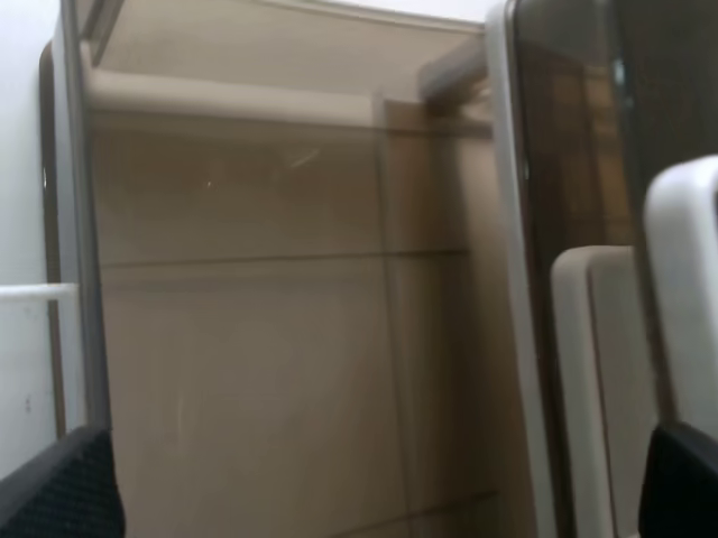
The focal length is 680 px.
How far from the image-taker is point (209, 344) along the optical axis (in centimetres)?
31.2

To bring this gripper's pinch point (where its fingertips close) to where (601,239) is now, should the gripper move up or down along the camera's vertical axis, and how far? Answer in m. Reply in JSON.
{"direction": "up", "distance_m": 0.042}

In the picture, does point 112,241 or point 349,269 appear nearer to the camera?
point 112,241

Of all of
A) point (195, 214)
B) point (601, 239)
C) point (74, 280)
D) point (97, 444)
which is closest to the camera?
point (97, 444)

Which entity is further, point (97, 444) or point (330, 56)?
point (330, 56)

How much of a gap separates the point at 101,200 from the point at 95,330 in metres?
0.10

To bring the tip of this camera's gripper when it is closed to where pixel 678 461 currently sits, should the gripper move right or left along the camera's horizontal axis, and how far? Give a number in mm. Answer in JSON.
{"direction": "right", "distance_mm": 43}

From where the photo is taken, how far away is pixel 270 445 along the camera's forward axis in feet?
1.05

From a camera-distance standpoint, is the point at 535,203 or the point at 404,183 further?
the point at 404,183

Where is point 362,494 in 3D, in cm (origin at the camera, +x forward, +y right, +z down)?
(34.2, 0.1, 11.2)

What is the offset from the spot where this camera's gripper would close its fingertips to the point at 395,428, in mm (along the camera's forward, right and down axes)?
(235, 15, 52)

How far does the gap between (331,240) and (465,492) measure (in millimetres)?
155

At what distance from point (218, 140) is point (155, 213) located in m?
0.05

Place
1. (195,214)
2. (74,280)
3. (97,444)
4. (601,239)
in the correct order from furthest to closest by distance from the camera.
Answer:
(195,214) → (601,239) → (74,280) → (97,444)

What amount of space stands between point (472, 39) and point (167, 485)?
9.37 inches

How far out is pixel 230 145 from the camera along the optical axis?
325mm

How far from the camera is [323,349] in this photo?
1.115 ft

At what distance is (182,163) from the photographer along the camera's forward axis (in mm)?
313

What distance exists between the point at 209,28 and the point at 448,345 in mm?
203

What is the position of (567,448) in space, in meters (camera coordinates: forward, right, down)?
(0.235, 0.070, 0.061)

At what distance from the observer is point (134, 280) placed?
29.8 cm

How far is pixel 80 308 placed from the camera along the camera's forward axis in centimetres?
22.2

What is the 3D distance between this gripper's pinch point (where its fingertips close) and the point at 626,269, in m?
0.15

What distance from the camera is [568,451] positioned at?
235 millimetres

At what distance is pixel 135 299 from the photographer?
298 millimetres

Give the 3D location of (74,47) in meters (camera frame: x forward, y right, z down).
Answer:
(0.226, -0.094, -0.073)
